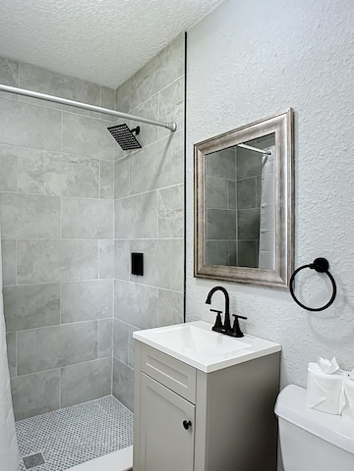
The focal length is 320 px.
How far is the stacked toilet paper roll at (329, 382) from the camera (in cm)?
102.7
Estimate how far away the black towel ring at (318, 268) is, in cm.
114.6
